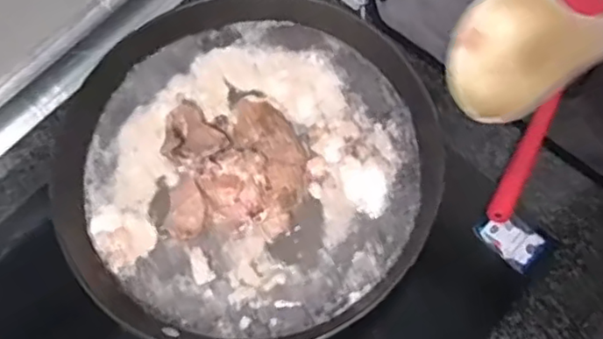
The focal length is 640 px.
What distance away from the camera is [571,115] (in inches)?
25.62

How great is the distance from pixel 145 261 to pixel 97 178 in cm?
8.5

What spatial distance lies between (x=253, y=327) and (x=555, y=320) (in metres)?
0.300

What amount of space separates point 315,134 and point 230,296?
0.152 m

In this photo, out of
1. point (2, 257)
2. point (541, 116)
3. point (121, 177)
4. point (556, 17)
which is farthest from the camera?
point (2, 257)

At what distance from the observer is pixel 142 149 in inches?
21.95

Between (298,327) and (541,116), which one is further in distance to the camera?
(541,116)

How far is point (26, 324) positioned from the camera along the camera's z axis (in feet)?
2.252

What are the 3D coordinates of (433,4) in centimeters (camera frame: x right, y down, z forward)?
(15.2, -19.0, 72.3)

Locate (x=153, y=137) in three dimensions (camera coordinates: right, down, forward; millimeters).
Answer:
(-124, -27, 558)

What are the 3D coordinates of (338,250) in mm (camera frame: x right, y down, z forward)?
(31, 66, 514)

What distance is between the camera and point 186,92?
572 mm

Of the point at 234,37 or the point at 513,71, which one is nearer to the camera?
the point at 513,71

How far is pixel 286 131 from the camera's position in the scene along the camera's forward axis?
1.767 ft

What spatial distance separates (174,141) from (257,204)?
9.1 cm

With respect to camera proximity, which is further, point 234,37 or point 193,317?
point 234,37

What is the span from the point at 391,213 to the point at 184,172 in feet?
0.576

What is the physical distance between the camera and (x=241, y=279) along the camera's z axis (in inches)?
20.17

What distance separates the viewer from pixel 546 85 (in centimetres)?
33.1

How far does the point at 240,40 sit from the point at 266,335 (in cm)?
26.2

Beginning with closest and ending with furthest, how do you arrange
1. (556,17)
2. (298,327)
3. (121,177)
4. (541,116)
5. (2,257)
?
(556,17), (298,327), (121,177), (541,116), (2,257)

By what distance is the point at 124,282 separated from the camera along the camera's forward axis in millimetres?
522

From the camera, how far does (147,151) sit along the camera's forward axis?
0.556 metres
